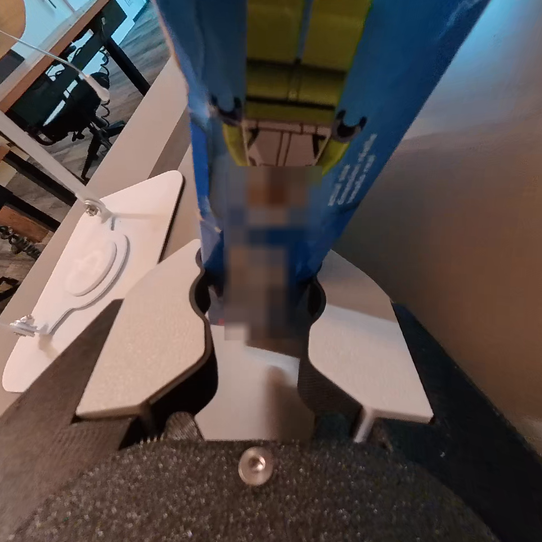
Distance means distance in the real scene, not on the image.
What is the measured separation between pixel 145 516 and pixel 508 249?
167 mm

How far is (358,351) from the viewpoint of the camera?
76 mm

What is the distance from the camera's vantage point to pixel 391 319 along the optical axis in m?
0.087

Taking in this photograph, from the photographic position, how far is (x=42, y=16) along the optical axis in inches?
144.27

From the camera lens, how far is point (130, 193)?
328 millimetres

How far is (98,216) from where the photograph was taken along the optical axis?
31.8 cm

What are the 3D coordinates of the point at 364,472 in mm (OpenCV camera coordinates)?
(15, 34, 50)

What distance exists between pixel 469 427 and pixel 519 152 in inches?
6.46

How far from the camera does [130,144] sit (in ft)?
1.349

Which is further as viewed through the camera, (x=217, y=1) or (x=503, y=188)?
(x=503, y=188)

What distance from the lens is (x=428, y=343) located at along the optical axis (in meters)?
0.080

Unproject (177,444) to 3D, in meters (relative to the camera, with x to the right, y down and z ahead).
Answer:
(-0.017, 0.031, 0.052)

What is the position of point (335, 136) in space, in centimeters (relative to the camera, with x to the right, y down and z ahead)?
(1.2, -2.6, 5.5)

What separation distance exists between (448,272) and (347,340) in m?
0.095

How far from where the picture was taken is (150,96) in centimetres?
47.3

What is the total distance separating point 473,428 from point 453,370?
14mm

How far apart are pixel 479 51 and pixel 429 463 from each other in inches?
10.42

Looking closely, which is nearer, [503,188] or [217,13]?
[217,13]

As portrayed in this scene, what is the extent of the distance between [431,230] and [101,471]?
16.9cm

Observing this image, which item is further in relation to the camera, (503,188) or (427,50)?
(503,188)

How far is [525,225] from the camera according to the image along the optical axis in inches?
5.55
